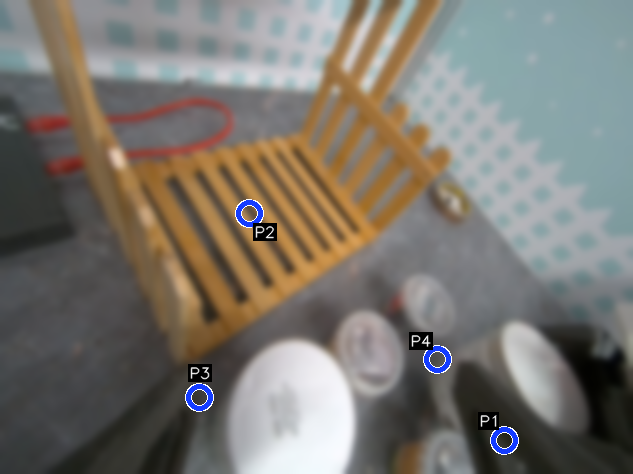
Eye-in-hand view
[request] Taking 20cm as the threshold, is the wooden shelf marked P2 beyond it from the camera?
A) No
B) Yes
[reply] B
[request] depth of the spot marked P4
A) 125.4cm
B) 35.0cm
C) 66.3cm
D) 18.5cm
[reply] B
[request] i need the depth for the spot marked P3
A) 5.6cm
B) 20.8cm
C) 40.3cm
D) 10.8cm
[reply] D
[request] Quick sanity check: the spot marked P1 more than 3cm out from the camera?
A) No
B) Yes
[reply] B
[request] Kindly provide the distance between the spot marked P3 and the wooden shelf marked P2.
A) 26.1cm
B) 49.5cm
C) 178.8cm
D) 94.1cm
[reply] A
